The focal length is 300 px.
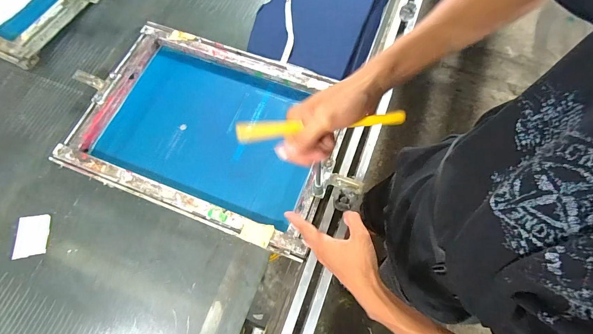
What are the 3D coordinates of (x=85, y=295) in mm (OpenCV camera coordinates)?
(-396, 240, 557)

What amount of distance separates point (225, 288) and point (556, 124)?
52.4 centimetres

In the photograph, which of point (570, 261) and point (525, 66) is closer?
point (570, 261)

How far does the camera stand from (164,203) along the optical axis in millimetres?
585

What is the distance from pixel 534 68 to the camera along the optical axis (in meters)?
1.66

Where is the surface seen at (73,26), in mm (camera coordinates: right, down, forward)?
(-560, -352, 746)

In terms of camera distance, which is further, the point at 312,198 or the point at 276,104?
the point at 276,104

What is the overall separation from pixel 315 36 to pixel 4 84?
807 millimetres

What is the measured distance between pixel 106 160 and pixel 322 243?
501 mm

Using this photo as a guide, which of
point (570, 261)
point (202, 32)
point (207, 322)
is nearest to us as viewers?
point (570, 261)

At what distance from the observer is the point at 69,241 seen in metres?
0.59

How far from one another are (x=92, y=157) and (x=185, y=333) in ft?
1.31

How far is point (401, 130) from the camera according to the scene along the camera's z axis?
1.53 metres

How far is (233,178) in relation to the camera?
632 millimetres

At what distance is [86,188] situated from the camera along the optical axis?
24.43 inches

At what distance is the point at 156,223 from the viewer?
591mm

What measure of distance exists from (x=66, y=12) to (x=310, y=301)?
882 mm

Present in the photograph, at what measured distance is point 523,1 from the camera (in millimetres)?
325

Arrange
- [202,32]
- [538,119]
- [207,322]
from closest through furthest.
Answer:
[538,119], [207,322], [202,32]

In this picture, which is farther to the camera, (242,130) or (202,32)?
(202,32)

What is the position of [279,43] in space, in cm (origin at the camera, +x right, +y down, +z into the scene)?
(-4.4, -32.6, 78.7)

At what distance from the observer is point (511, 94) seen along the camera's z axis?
1.68 meters
